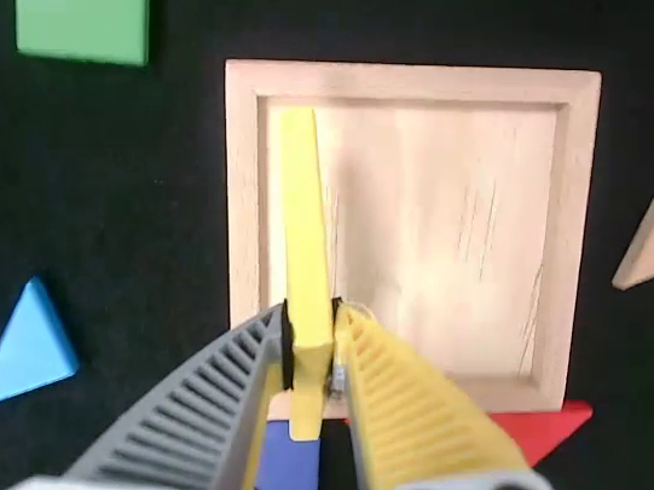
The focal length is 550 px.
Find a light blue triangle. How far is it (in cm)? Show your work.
Position in the image: (27, 347)
Edges: (0, 340), (73, 373)
Size in pixels = √((73 − 0)² + (373 − 340)²) = 80 px
Real size ≈ 2.5 cm
Distance = focal length × real size / size in pixels = 550 × 2.5 / 80 = 17.2 cm
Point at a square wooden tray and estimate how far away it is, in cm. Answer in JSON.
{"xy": [412, 73], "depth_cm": 17.2}
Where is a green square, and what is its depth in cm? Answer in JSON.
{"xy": [81, 7], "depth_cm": 15.8}
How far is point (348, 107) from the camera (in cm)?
17.5
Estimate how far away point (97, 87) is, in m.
0.168
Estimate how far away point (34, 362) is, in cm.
17.5
